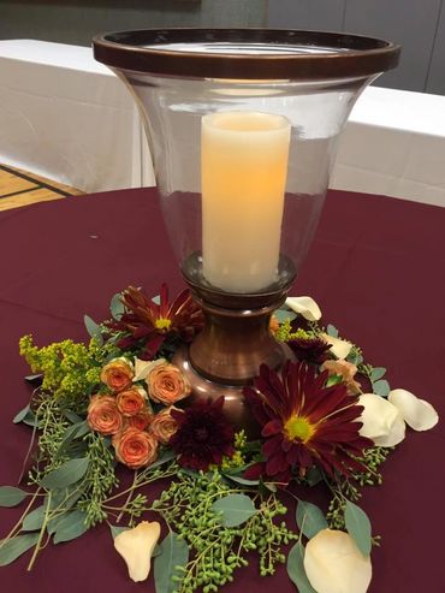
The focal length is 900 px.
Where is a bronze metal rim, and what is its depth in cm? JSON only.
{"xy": [247, 65], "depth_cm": 61.2}
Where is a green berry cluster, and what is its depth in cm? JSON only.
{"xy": [218, 535], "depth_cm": 69.2}
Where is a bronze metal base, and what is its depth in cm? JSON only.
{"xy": [232, 350], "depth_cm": 78.9}
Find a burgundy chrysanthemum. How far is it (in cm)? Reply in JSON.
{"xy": [306, 422], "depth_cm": 73.7}
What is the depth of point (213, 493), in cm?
72.2
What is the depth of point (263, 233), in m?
0.73
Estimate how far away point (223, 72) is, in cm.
61.6
